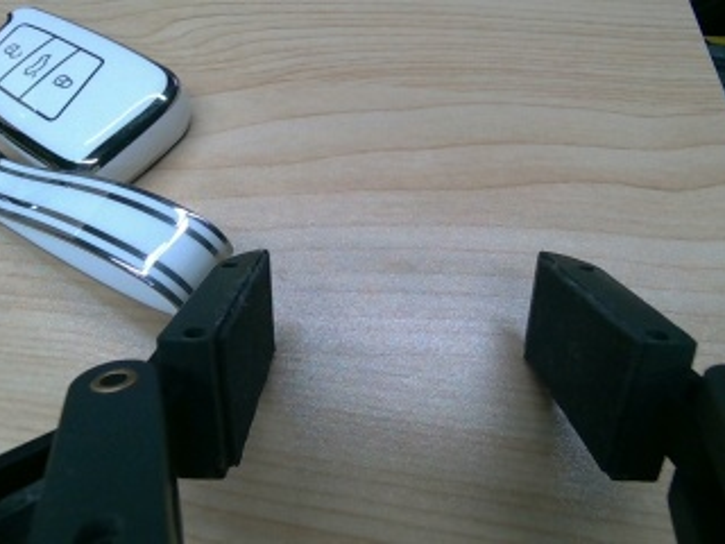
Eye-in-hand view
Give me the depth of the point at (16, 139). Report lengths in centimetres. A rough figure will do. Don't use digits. twelve centimetres
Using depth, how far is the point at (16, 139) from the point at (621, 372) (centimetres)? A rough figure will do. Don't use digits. fourteen centimetres
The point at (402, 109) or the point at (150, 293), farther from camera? the point at (402, 109)
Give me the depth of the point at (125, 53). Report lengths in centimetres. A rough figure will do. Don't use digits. thirteen centimetres
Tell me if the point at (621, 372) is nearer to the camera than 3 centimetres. no
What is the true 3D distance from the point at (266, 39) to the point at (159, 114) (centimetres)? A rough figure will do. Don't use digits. five centimetres
